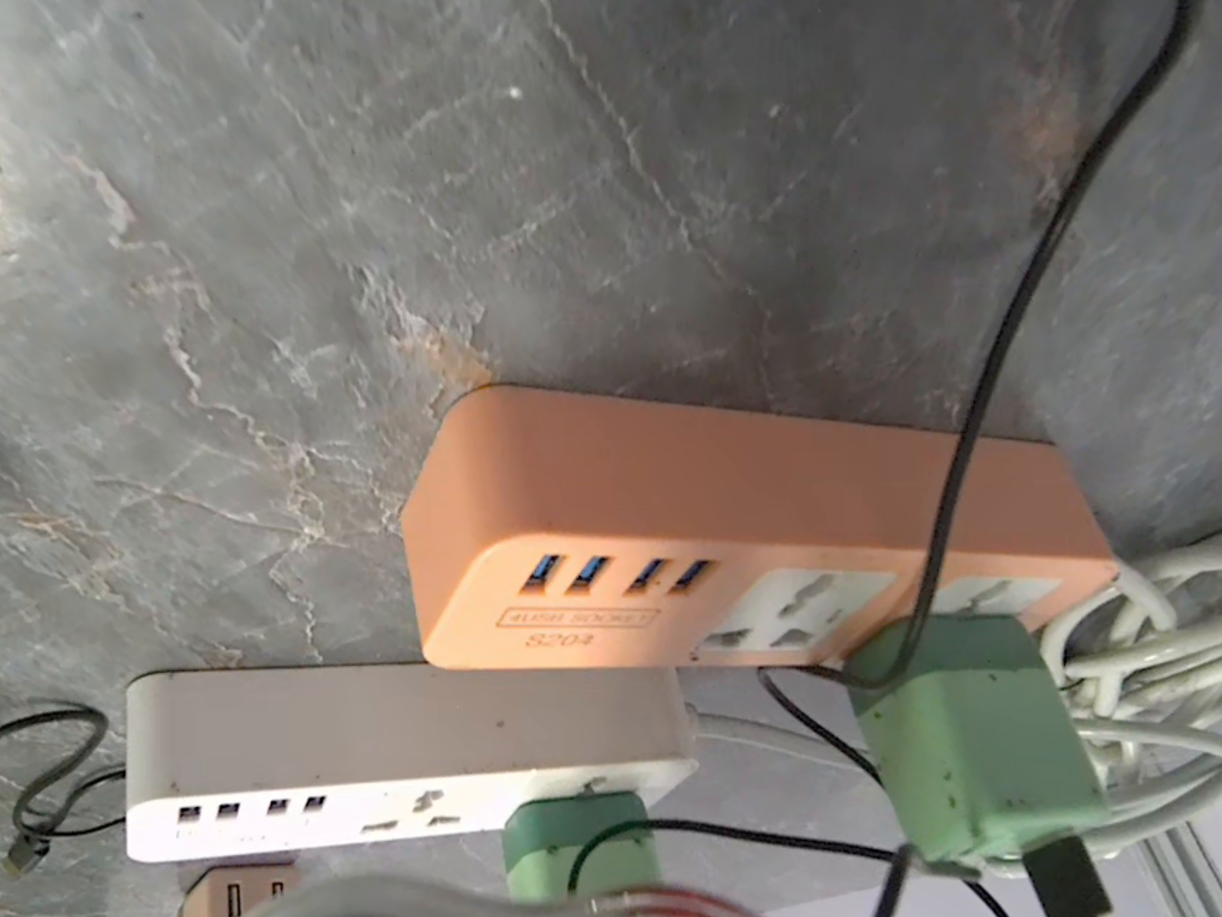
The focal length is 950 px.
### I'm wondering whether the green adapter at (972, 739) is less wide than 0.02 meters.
Nope

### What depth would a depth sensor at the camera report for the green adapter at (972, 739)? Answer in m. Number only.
0.201

